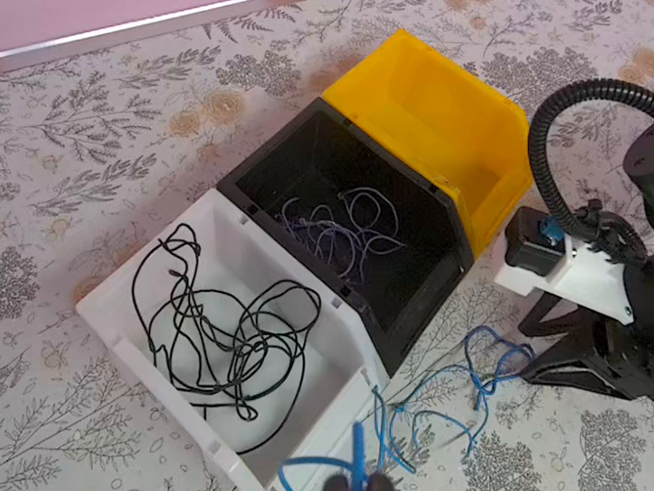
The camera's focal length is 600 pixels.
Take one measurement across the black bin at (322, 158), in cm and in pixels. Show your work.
Physical size ≈ 18.2 cm
Edges: (278, 132), (438, 308)
Size in the image = sqrt((438 - 278)^2 + (308 - 132)^2) = 238 px
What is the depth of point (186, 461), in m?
0.419
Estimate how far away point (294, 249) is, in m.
0.432
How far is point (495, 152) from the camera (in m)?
0.581
